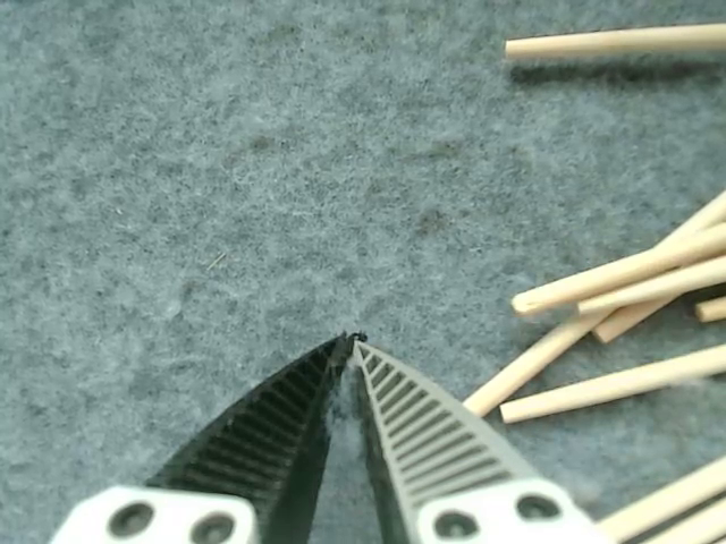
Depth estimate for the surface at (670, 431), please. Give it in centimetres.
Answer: Approx. 12.0 centimetres
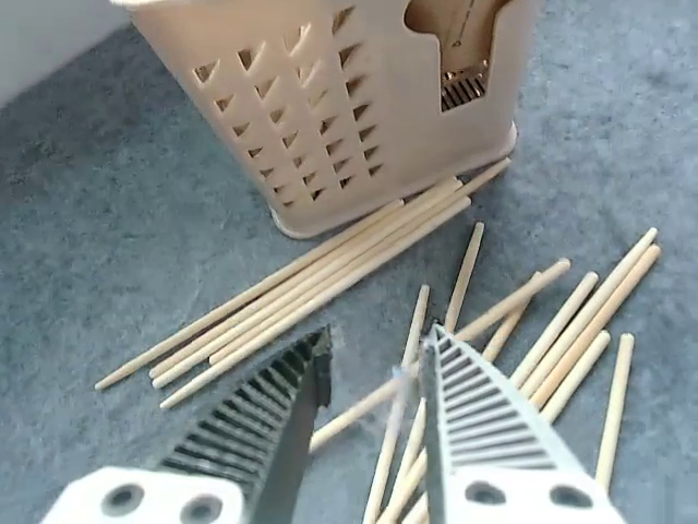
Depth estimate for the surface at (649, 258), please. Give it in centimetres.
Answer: Approx. 23.1 centimetres
